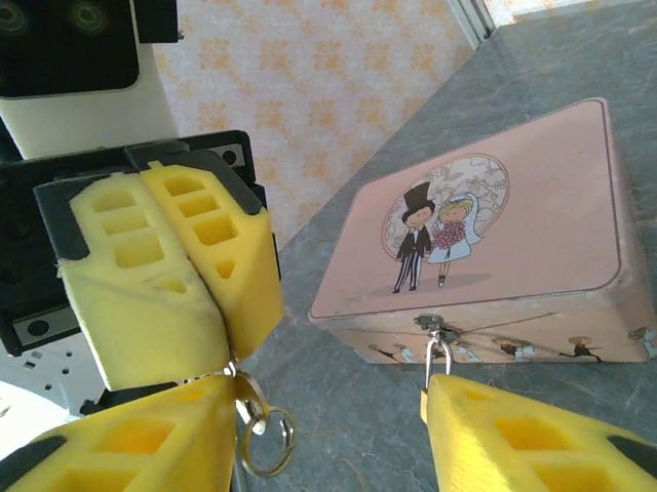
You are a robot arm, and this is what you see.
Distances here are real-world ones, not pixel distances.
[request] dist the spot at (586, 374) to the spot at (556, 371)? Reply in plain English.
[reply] It's about 0.019 metres.
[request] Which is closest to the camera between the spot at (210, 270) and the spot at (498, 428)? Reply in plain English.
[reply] That's the spot at (498, 428).
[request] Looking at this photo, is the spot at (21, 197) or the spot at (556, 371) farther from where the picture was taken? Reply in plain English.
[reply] My answer is the spot at (556, 371).
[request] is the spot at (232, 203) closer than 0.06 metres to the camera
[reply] No
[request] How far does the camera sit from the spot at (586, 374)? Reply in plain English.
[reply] Roughly 0.265 metres.
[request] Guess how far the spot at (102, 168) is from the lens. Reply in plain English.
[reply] The depth is 0.127 metres.
